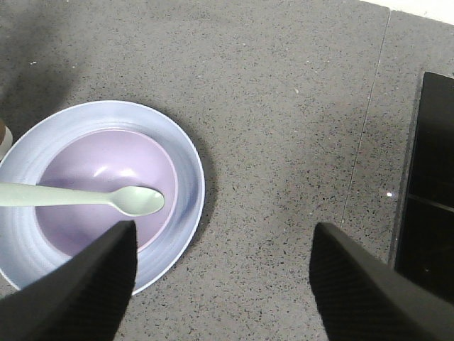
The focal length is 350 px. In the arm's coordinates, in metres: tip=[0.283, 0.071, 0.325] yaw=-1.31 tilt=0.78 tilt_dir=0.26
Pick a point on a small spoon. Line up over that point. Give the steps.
Small spoon: at (133, 200)
Spot straight below the gripper: (219, 288)
Gap right in the picture ≈ -0.093 m
Gap up in the picture ≈ 0.084 m
Picture right, in the arm's axes = (cos(yaw), sin(yaw)) = (cos(-1.31), sin(-1.31)) = (0.258, -0.966)
Picture up, in the arm's axes = (-sin(yaw), cos(yaw)) = (0.966, 0.258)
Move = gap right * picture right + gap up * picture up = -0.093 * (0.258, -0.966) + 0.084 * (0.966, 0.258) = (0.057, 0.112) m
Target = tip + move = (0.283, 0.071) + (0.057, 0.112) = (0.340, 0.183) m
Distance to move = sqrt(0.057^2 + 0.112^2) = 0.126 m
Lined up before moving (within 0.02 m)? 0.126 >= 0.02, so no
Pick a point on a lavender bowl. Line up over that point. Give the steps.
Lavender bowl: at (65, 152)
Spot straight below the gripper: (219, 288)
Gap right in the picture ≈ -0.159 m
Gap up in the picture ≈ 0.125 m
Picture right, in the arm's axes = (cos(yaw), sin(yaw)) = (cos(-1.31), sin(-1.31)) = (0.258, -0.966)
Picture up, in the arm's axes = (-sin(yaw), cos(yaw)) = (0.966, 0.258)
Move = gap right * picture right + gap up * picture up = -0.159 * (0.258, -0.966) + 0.125 * (0.966, 0.258) = (0.080, 0.186) m
Target = tip + move = (0.283, 0.071) + (0.080, 0.186) = (0.363, 0.257) m
Distance to move = sqrt(0.080^2 + 0.186^2) = 0.202 m
Lined up before moving (within 0.02 m)? 0.202 >= 0.02, so no
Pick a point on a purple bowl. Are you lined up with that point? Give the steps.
Purple bowl: at (108, 160)
Spot straight below the gripper: (219, 288)
Gap right in the picture ≈ -0.125 m
Gap up in the picture ≈ 0.130 m
Picture right, in the arm's axes = (cos(yaw), sin(yaw)) = (cos(-1.31), sin(-1.31)) = (0.258, -0.966)
Picture up, in the arm's axes = (-sin(yaw), cos(yaw)) = (0.966, 0.258)
Move = gap right * picture right + gap up * picture up = -0.125 * (0.258, -0.966) + 0.130 * (0.966, 0.258) = (0.093, 0.154) m
Target = tip + move = (0.283, 0.071) + (0.093, 0.154) = (0.376, 0.225) m
Distance to move = sqrt(0.093^2 + 0.154^2) = 0.180 m
Lined up (within 0.02 m)? 0.180 >= 0.02, so no
